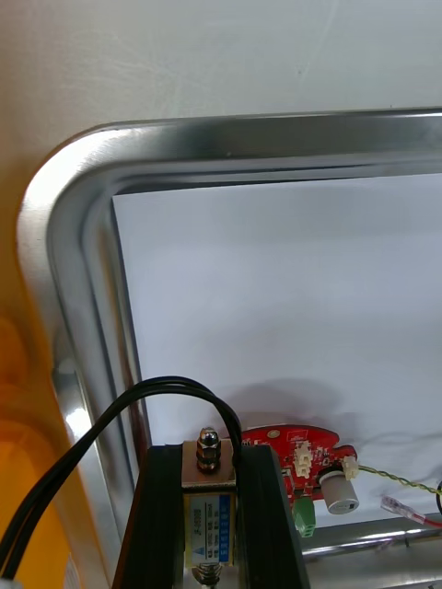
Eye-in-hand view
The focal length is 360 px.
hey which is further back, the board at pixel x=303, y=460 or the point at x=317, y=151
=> The board at pixel x=303, y=460 is further away.
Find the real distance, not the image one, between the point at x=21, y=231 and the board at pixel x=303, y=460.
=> ~15.8 cm
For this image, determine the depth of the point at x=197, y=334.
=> Roughly 16.0 cm from the viewpoint.
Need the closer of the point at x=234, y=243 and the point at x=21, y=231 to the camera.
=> I'd say the point at x=21, y=231.
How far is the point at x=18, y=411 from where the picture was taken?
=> Somewhere near 16.9 cm.
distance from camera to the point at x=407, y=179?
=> It's about 14.3 cm away.
